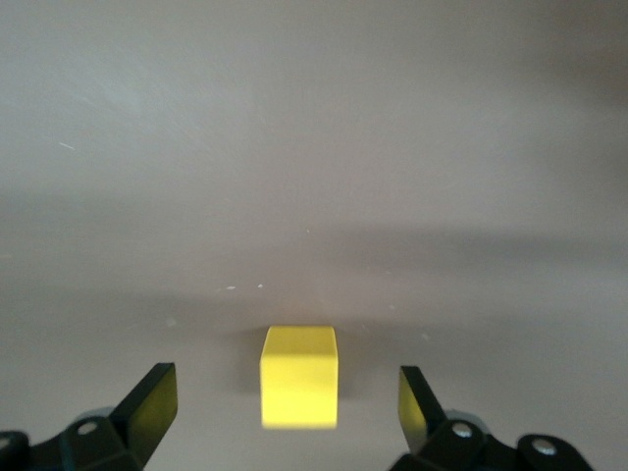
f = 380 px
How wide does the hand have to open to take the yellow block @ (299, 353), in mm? 49mm
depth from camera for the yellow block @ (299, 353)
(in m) 0.245m
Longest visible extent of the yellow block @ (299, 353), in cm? 6.9cm
